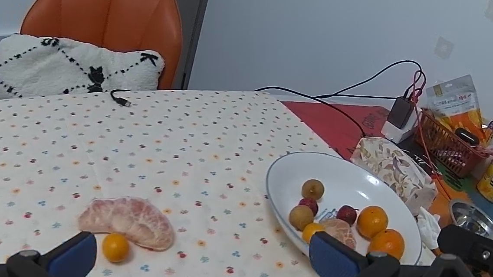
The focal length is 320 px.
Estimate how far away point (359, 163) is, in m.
0.485
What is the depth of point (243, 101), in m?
0.598
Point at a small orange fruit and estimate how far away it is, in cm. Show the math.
Location: (116, 247)
Opposite edges: (116, 233), (116, 263)
Span in the image = 263 - 233 = 30 px
Real span ~ 2.5 cm
Distance from the camera = focal length * real span / span in the image = 320 * 2.5 / 30 = 26.7 cm
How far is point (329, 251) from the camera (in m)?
0.115
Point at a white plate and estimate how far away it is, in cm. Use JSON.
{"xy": [373, 178], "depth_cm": 40.1}
